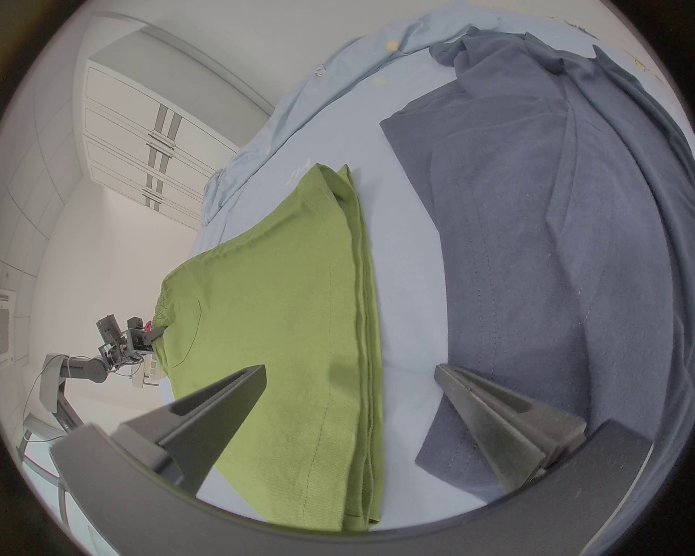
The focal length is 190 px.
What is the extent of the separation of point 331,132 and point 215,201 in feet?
2.394

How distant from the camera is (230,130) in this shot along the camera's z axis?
86.7cm

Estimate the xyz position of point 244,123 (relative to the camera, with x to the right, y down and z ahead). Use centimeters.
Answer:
(-70.1, -105.3, 94.5)

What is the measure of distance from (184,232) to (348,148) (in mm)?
2816

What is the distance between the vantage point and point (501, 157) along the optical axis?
76 millimetres

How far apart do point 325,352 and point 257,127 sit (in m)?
1.576

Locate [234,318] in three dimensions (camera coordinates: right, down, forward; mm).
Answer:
(-123, 44, 183)

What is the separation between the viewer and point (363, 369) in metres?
0.089

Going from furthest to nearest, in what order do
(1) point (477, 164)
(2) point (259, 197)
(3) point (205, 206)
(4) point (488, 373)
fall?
(3) point (205, 206), (2) point (259, 197), (1) point (477, 164), (4) point (488, 373)

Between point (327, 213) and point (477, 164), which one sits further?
point (327, 213)

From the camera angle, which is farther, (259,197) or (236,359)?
(259,197)

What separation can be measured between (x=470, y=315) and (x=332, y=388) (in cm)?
8.0

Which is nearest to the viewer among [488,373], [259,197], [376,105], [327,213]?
[488,373]

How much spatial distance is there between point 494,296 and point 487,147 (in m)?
0.091

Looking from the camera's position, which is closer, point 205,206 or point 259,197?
point 259,197

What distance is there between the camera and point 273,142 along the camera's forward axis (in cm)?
40.7

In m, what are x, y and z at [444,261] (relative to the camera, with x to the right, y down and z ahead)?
(0.050, -0.009, 0.090)

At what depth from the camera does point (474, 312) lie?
72mm

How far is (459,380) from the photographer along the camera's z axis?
6.1cm

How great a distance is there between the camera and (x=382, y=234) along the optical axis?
0.406ft

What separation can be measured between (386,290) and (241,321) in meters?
0.153

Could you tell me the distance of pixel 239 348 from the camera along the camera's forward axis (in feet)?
0.529

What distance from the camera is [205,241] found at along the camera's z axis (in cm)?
62.9
